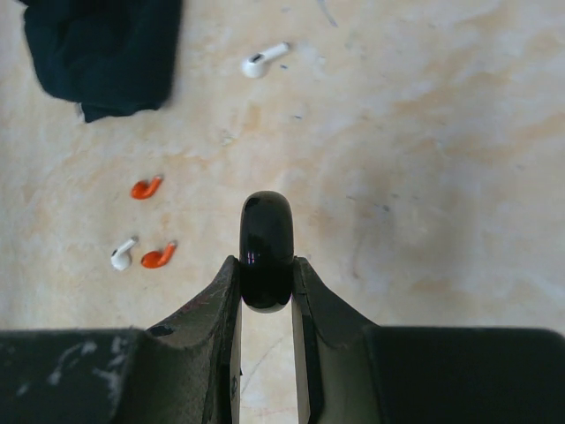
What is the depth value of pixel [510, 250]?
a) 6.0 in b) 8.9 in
a)
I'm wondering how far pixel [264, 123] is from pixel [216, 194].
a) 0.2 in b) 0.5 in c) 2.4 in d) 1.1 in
c)
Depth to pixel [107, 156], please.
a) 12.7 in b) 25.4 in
a)
